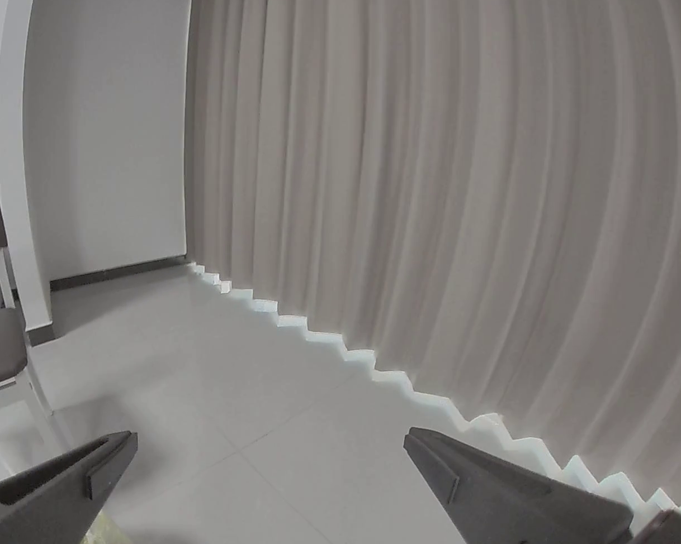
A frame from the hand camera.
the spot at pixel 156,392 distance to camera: 0.86 m
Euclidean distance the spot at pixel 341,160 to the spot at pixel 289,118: 0.34 m
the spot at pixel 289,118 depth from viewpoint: 1.27 m
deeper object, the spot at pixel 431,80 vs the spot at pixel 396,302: The spot at pixel 396,302
